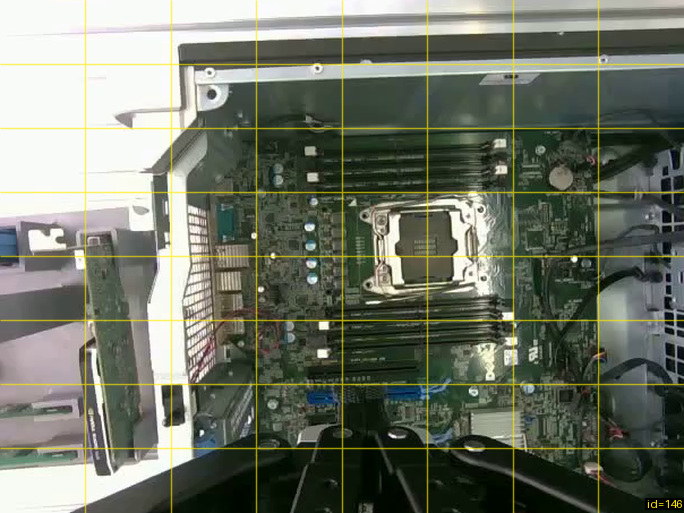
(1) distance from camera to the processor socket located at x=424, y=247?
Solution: 35.8 centimeters.
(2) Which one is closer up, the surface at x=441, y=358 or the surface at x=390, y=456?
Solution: The surface at x=390, y=456 is closer to the camera.
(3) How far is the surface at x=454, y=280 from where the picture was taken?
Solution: That's 35.7 centimeters.
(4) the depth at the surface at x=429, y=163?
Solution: It's about 35.8 centimeters away.
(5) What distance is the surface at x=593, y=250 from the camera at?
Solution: The camera is 36.4 centimeters from the surface at x=593, y=250.
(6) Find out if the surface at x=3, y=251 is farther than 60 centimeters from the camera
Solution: No.
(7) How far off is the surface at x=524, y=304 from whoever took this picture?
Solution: I'd estimate 36.5 centimeters.
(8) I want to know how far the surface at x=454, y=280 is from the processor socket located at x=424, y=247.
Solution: Somewhere around 3.6 centimeters.
